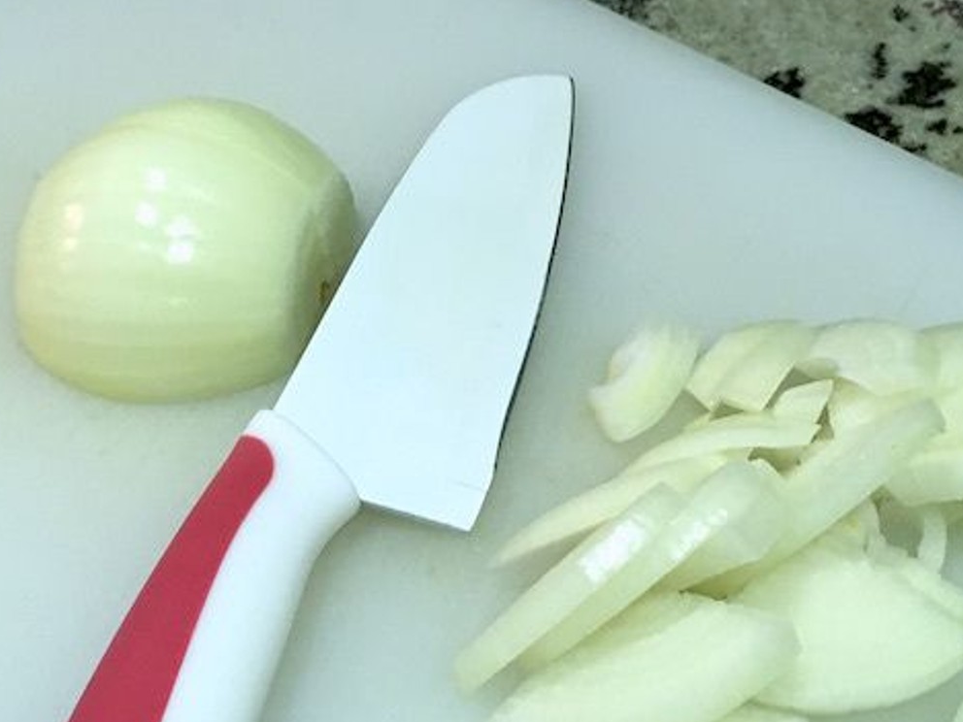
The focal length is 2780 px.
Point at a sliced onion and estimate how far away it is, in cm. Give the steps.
Location: (182, 252)
Opposite edges: (20, 326), (343, 179)
Size in the image = √((343 − 20)² + (326 − 179)²) = 355 px
True size ≈ 7.0 cm
Depth = focal length × true size / size in the image = 2780 × 7.0 / 355 = 54.8 cm
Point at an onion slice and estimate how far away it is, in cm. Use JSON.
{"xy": [644, 680], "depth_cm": 49.5}
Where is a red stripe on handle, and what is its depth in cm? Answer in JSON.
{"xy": [122, 706], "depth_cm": 48.0}
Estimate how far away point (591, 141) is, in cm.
61.5
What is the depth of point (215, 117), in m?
0.559
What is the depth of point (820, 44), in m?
0.687
